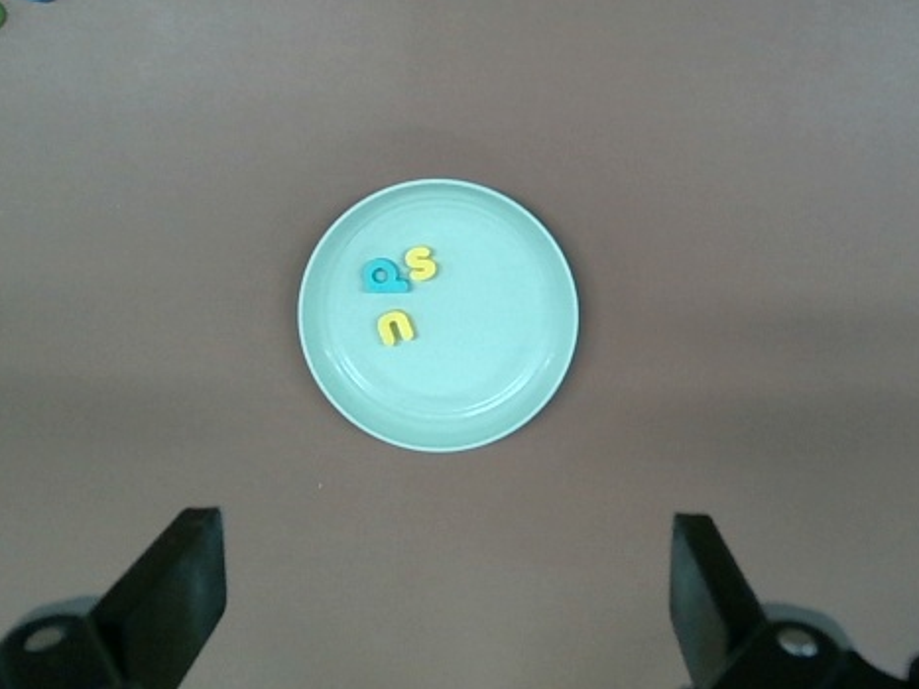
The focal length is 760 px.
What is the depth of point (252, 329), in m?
0.569
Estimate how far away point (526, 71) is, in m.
0.539
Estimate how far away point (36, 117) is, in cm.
54.5
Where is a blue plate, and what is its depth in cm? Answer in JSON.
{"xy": [492, 319], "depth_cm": 56.2}
